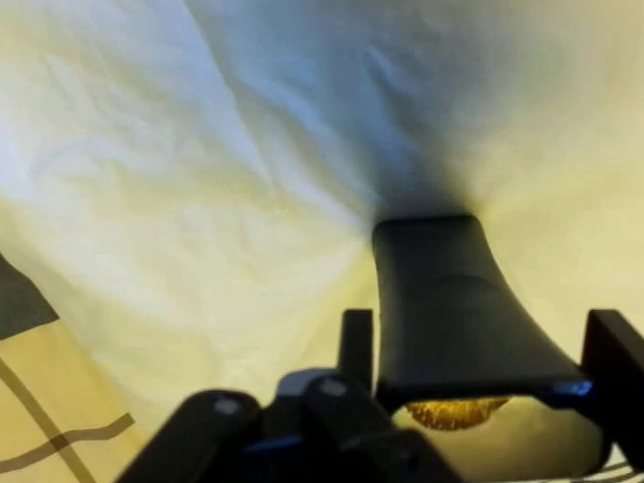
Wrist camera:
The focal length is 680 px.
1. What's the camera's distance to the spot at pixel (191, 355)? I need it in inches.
The depth is 13.2 inches.
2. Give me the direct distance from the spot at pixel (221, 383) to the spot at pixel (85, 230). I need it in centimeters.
They're about 10.1 centimeters apart.
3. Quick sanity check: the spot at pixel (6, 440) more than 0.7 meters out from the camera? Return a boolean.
false
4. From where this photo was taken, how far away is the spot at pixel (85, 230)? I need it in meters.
Roughly 0.306 meters.
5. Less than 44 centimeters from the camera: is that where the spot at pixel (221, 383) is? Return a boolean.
true
